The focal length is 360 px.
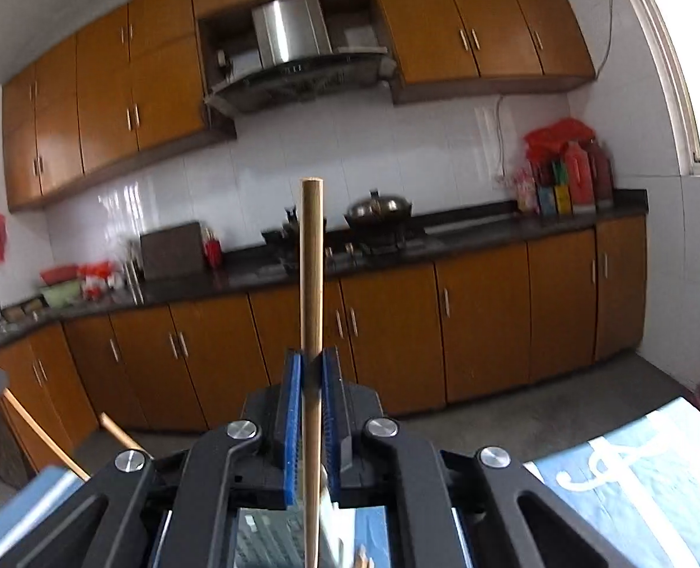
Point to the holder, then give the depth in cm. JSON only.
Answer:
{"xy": [271, 543], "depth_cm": 30.7}

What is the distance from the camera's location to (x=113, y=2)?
51.00 inches

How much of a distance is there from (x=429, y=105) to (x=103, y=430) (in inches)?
102.37

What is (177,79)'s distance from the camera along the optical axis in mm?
1396

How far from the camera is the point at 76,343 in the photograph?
4.963 ft

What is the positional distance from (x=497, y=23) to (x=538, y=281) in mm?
1239

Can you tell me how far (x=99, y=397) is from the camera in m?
1.589

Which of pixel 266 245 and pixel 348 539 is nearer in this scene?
pixel 348 539

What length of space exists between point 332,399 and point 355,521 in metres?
0.415

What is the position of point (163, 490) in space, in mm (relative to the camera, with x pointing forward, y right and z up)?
(62, -39, -46)

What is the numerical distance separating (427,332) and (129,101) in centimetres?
180.5

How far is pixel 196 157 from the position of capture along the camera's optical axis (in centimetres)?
184.7

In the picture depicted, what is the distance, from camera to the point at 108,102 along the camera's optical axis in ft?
4.633

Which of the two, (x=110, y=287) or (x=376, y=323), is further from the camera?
(x=110, y=287)

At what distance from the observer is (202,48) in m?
1.385

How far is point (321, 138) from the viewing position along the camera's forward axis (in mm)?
1819

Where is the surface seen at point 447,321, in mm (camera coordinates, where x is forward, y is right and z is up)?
(1440, 399, -151)
